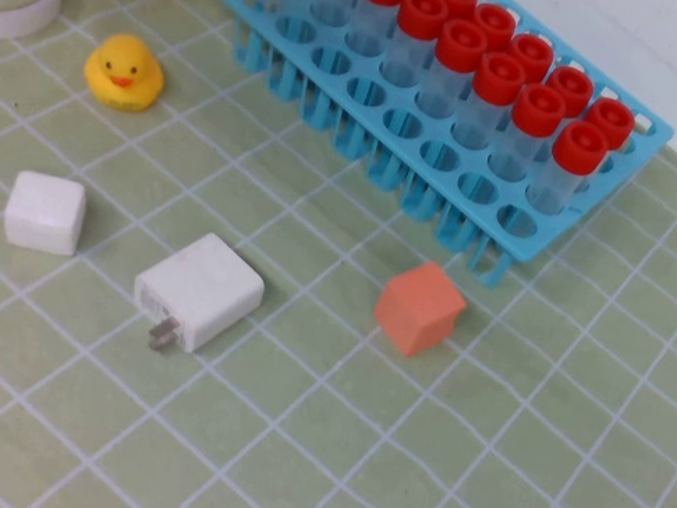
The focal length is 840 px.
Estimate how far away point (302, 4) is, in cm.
53.8
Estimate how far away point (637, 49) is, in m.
0.632
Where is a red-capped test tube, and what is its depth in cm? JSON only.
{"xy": [422, 16], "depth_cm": 48.7}
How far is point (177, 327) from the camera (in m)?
0.428
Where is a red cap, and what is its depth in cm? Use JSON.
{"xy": [580, 146], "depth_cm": 48.5}
